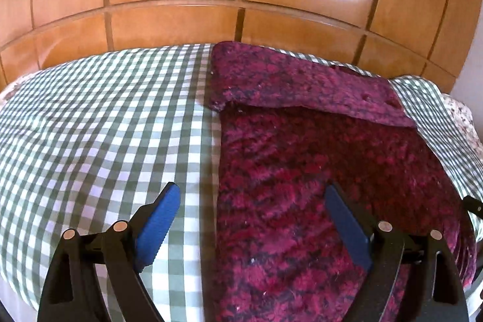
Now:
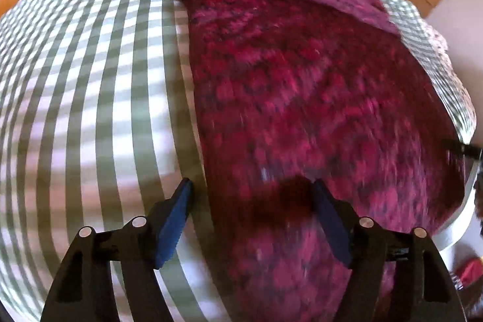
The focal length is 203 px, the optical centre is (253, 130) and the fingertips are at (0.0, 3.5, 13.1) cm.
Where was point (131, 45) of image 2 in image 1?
[176, 148]
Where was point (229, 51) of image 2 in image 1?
[247, 169]
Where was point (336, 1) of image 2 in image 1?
[348, 109]
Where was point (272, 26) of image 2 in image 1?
[285, 144]
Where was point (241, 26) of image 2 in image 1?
[261, 145]
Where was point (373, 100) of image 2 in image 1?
[367, 204]
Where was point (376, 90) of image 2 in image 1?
[372, 195]
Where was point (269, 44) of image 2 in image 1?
[279, 163]
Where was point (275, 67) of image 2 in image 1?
[280, 183]
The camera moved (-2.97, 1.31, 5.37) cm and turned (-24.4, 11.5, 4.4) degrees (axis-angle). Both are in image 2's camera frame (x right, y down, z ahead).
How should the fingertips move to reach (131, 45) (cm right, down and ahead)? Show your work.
Match in image 1: (176, 148)
Lens distortion: too large to triangulate
Estimated depth ≈ 14.0 cm
Right of the camera ≈ -10.6 cm
Down from the camera ≈ -7.4 cm
From the fingertips = (right, down, depth) - fingertips = (-10.6, -7.4, 14.0) - (0.0, 3.5, 13.1) = (-10.6, -10.9, 0.9) cm
Between the fingers? no
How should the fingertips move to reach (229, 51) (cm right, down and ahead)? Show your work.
Match in image 1: (247, 169)
Lens distortion: too large to triangulate
Estimated depth ≈ 14.4 cm
Right of the camera ≈ -1.8 cm
Down from the camera ≈ -6.0 cm
From the fingertips = (right, down, depth) - fingertips = (-1.8, -6.0, 14.4) - (0.0, 3.5, 13.1) = (-1.8, -9.5, 1.3) cm
Between the fingers? no
